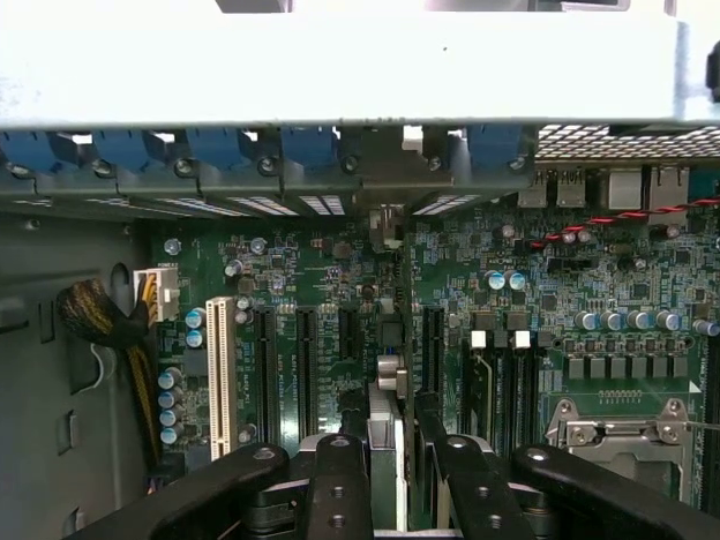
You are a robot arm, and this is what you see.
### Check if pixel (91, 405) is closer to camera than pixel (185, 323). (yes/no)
Yes.

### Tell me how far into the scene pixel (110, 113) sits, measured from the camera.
6.9 cm, roughly.

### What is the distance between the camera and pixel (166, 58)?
6.8 cm.

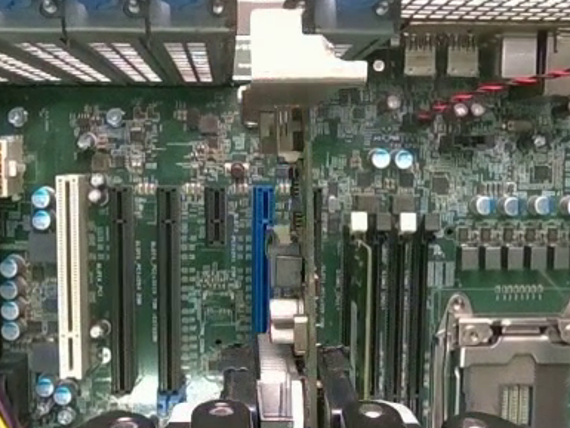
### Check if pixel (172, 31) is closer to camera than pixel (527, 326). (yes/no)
Yes.

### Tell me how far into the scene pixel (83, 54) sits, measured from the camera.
16.5 cm, roughly.

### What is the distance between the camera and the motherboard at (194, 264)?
25.2 cm.

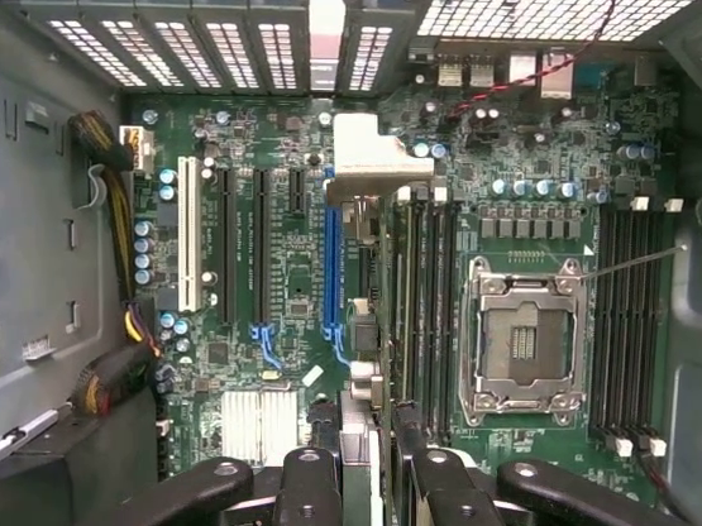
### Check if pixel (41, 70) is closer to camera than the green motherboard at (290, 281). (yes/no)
Yes.

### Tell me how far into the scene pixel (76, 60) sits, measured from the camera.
22.2 cm, roughly.

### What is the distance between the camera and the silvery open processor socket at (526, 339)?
29.8 cm.

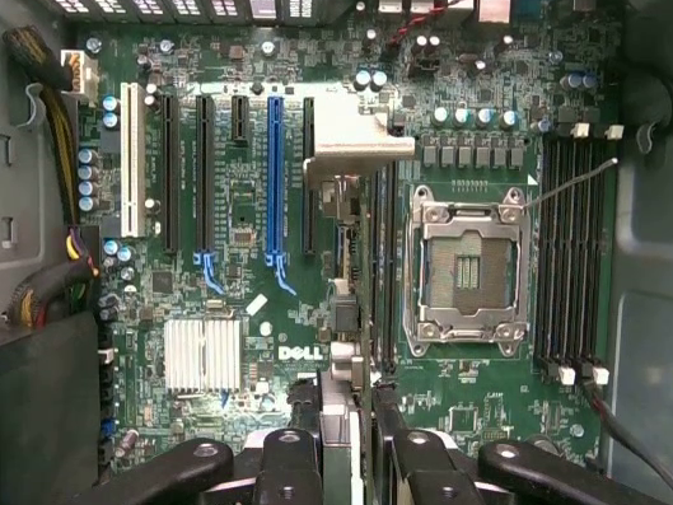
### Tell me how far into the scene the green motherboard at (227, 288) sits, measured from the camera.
29.3 cm, roughly.

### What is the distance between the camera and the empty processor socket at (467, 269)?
30.1 cm.

